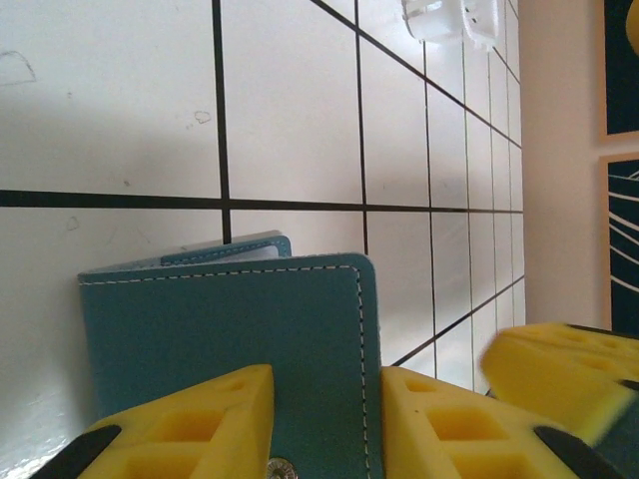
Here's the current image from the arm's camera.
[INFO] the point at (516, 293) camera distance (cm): 56.1
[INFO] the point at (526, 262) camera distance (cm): 64.6
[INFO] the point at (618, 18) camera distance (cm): 57.6
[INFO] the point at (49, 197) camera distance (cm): 9.9
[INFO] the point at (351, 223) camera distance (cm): 21.2
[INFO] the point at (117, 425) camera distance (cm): 6.4
